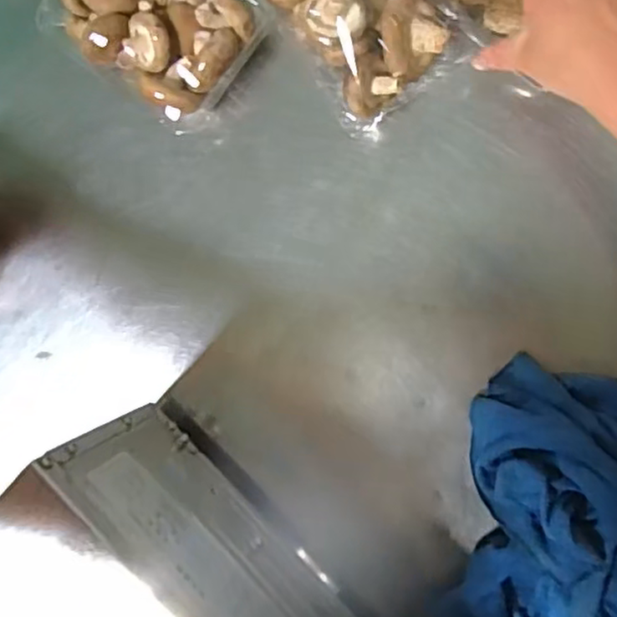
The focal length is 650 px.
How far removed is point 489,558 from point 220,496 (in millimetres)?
203

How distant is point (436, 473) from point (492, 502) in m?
0.048

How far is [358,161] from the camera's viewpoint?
514mm

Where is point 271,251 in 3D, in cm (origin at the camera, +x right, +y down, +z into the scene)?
(-2.9, -5.0, 54.2)

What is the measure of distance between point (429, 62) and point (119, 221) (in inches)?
11.47

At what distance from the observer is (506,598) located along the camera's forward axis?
1.696 ft

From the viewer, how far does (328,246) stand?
20.80 inches

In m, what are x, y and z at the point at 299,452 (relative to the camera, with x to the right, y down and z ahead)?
(-0.005, 0.116, 0.568)

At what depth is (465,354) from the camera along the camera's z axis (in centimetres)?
51.8

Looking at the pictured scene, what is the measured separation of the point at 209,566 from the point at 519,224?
1.080 ft

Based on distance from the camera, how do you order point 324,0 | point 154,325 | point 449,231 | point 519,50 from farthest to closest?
point 154,325 → point 449,231 → point 324,0 → point 519,50

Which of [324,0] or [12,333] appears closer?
[324,0]

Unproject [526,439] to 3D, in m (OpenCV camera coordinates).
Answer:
(0.157, 0.091, 0.473)

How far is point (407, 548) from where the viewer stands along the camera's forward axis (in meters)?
0.547

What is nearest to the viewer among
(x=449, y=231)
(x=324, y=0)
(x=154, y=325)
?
(x=324, y=0)

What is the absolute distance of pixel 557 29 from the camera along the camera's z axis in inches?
13.89

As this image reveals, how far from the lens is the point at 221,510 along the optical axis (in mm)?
508

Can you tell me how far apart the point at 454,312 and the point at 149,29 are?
0.322 metres

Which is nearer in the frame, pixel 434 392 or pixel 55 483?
pixel 55 483

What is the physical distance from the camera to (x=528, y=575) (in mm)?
506

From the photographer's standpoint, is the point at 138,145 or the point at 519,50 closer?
the point at 519,50

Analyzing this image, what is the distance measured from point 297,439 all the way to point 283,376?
5.4 cm

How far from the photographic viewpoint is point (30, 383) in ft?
1.966
